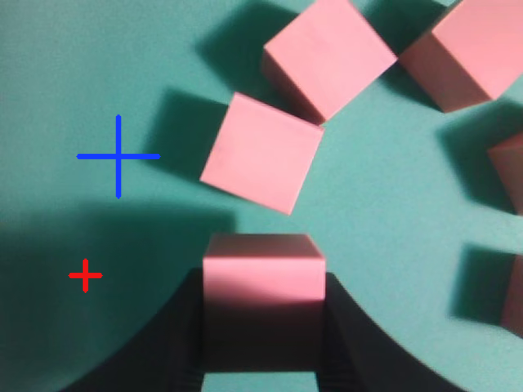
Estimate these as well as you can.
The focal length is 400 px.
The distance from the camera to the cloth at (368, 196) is 15.6 centimeters.
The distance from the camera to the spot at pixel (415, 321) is 15.8 centimeters.
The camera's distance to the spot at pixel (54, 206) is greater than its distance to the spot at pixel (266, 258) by 5.3 centimeters.
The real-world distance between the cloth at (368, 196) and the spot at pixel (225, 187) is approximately 6.2 centimeters.
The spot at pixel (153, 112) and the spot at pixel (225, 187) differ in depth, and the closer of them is the spot at pixel (225, 187).
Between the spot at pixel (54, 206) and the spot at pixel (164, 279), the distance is 4.8 centimeters.
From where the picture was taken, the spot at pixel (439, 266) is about 15.8 centimeters away.
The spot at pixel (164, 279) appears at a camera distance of 15.1 centimeters.
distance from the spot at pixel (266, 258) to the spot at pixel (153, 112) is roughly 8.2 centimeters
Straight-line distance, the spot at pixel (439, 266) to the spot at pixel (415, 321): 2.3 centimeters.
